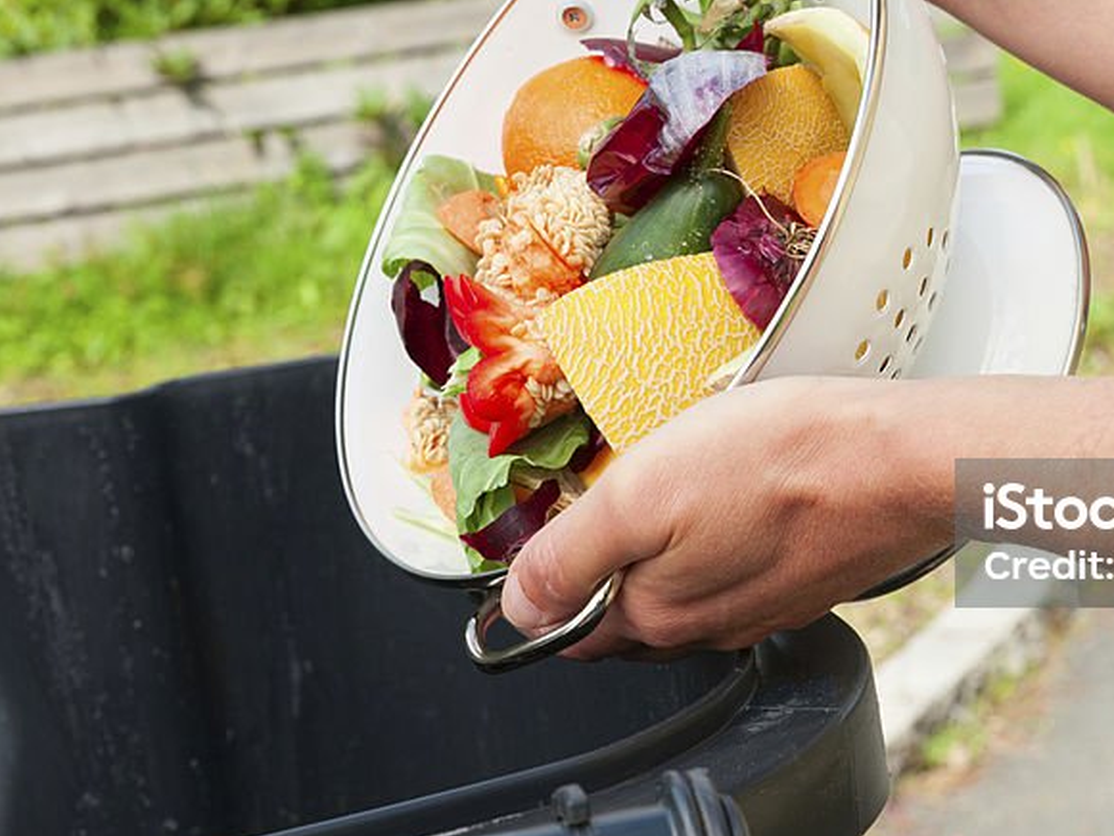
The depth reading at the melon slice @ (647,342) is 87 cm.
